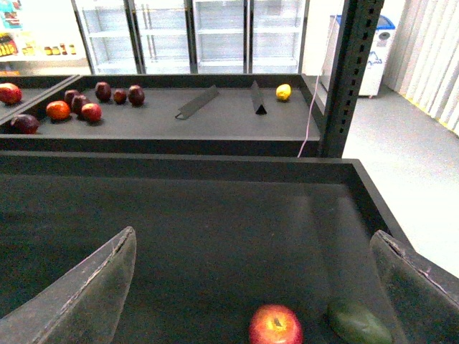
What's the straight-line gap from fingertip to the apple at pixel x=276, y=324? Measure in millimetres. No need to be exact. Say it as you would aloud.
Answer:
Three hundred seventy-five millimetres
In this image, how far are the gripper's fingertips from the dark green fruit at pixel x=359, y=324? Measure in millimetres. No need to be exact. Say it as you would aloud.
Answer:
Four hundred thirty-one millimetres
